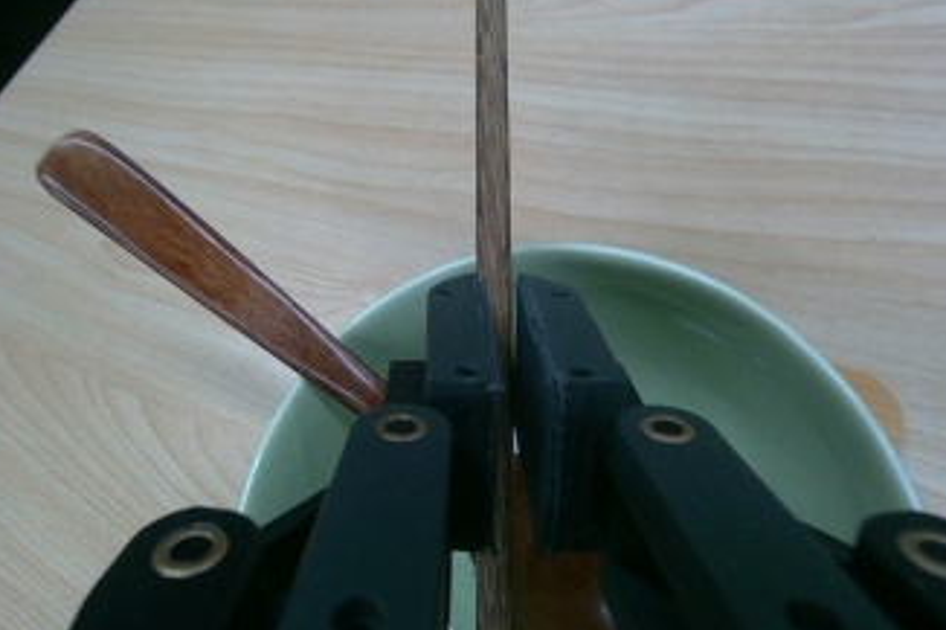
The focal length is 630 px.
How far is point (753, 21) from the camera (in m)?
0.235
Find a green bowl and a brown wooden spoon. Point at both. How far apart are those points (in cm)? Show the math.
Green bowl: pixel (715, 355), depth ≈ 12.9 cm
Brown wooden spoon: pixel (94, 178), depth ≈ 13.2 cm
Offset in the image plane ≈ 13.4 cm
Depth offset = 13.2 − 12.9 = 0.3 cm
Total distance = √(offset in the image plane² + depth offset²) = √(13.4² + 0.3²) = 13.4 cm
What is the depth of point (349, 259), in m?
0.238
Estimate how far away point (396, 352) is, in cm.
14.2
